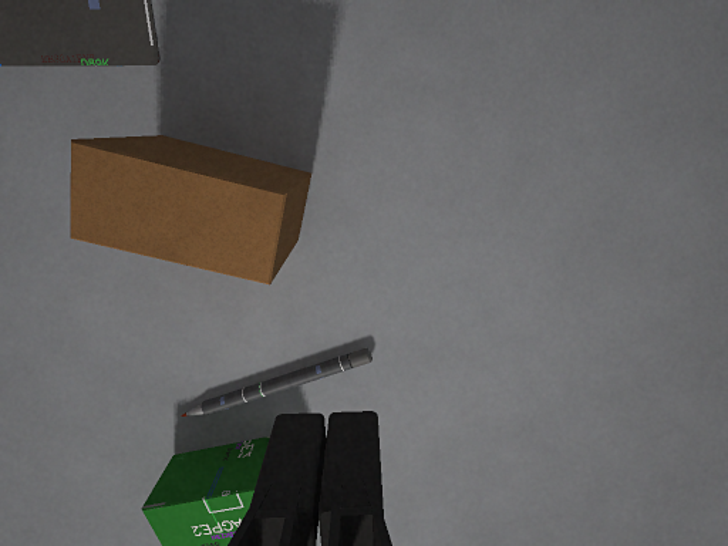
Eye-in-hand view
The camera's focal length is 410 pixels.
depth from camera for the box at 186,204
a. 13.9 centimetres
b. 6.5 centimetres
a
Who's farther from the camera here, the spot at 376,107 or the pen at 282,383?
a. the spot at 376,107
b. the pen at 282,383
b
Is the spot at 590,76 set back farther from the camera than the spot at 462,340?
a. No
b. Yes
a
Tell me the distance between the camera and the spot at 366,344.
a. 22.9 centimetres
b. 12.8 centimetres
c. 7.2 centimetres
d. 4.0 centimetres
a
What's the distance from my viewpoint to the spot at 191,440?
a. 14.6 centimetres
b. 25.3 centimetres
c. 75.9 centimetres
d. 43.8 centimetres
b
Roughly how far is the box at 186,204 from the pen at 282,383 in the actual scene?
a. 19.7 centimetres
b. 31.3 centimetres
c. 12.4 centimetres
c
